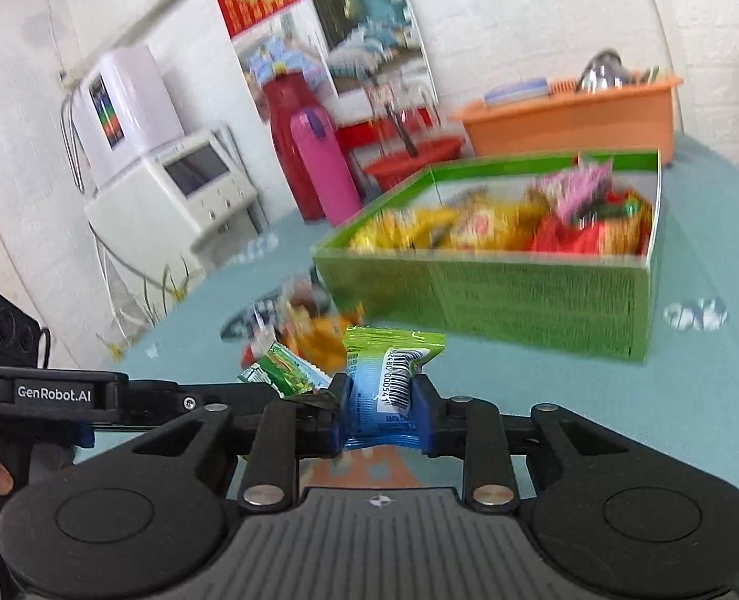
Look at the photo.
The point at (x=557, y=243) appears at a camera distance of 0.213 m.
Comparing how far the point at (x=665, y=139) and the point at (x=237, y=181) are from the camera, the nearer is the point at (x=665, y=139).
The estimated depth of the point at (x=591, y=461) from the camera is 0.060 m.
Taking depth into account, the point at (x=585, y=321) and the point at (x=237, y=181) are 0.809 m apart.
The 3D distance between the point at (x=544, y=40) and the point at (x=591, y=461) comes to 0.678 m.
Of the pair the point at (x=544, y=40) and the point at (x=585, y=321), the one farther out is the point at (x=544, y=40).
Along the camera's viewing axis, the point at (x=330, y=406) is 0.101 m out.
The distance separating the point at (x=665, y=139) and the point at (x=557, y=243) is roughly 0.306 m.
